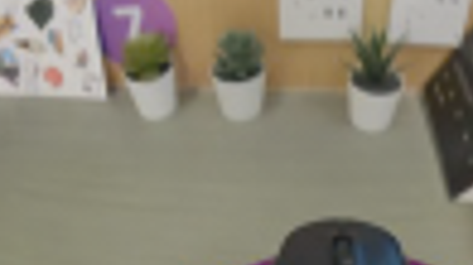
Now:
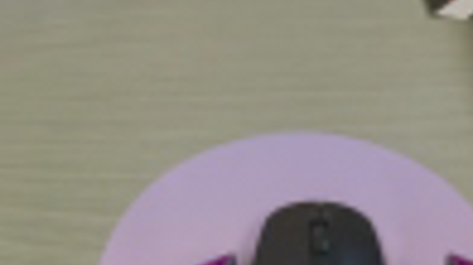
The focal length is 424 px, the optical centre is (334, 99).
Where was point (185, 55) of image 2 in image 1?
[251, 232]
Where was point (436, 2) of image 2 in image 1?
[455, 189]
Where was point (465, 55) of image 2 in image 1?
out of view
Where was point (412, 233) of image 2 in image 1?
out of view
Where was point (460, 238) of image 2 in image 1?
out of view
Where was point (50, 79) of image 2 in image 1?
[130, 237]
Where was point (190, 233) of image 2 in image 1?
out of view
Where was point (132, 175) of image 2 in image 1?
out of view
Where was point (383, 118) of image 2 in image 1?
out of view
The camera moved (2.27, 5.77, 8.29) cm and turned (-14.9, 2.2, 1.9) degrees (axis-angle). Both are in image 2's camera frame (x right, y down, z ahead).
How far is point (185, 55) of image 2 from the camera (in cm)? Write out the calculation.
In image 1: (251, 232)
Lens distortion: too large to triangulate
Estimated depth: about 29.6 cm
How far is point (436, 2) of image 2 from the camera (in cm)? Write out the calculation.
In image 1: (455, 189)
Lens distortion: too large to triangulate
Estimated depth: about 33.4 cm
